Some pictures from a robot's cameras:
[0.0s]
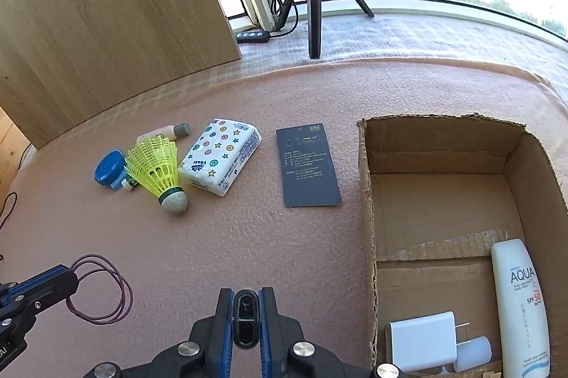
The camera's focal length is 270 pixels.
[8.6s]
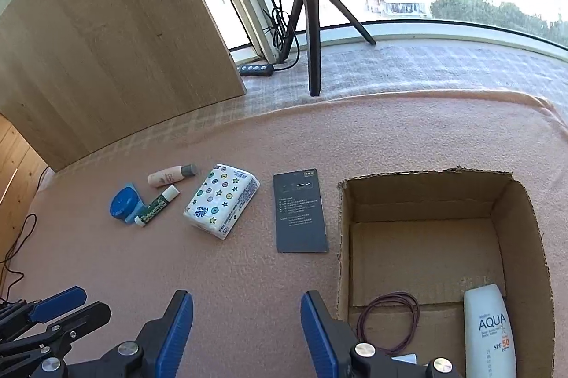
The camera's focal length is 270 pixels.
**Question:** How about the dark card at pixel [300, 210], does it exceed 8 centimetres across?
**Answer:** No.

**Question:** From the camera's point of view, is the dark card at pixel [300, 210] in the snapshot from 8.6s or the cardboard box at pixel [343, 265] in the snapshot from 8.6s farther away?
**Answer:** The dark card.

